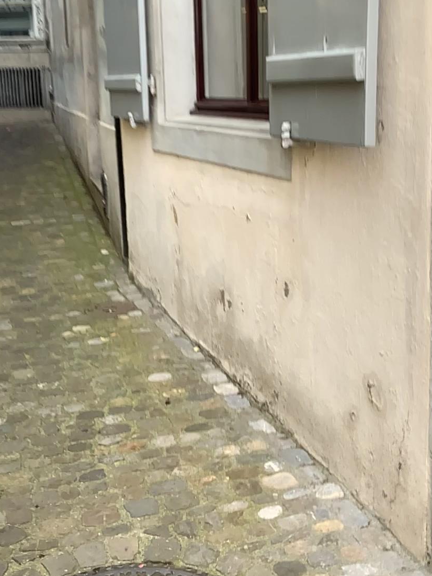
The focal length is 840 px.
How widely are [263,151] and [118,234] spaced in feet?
7.60

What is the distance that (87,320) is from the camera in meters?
3.97

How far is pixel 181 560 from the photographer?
2284mm

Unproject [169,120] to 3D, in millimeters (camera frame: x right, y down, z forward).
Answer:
(-206, -735, 3652)

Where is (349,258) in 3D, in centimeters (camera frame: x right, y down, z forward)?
(38, -8, 236)

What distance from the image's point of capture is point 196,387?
3.26m

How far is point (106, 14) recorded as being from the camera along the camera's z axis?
4006 mm

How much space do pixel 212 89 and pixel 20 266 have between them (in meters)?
1.57

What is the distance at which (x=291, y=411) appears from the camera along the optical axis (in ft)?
9.51

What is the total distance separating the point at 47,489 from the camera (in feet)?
8.55

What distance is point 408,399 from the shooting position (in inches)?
85.6

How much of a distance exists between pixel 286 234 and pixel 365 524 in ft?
3.02

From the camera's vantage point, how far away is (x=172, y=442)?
286 cm

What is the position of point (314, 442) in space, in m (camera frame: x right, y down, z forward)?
(0.32, 0.50, 2.75)

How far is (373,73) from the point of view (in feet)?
6.61
